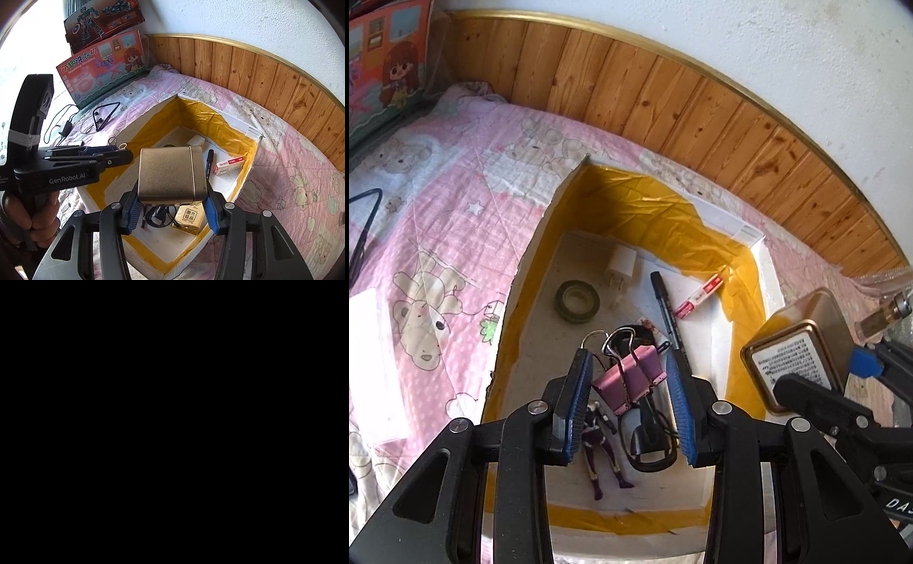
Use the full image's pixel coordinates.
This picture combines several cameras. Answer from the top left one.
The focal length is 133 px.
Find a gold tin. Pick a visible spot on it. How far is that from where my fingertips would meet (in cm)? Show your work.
Where the fingertips would meet: pixel (173, 182), depth ≈ 12.9 cm
Gold tin: pixel (171, 175), depth ≈ 9.6 cm
Forward = object depth − fingertip depth = 9.6 − 12.9 = -3.3 cm
Right of the fingertips ≈ -0.2 cm
Down from the fingertips ≈ -1.5 cm
Total distance = √(forward² + right² + down²) = √((-3.3)² + (-0.2)² + (-1.5)²) = 3.6 cm
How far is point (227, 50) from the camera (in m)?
0.38
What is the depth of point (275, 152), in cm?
30.4
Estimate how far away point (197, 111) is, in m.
0.30
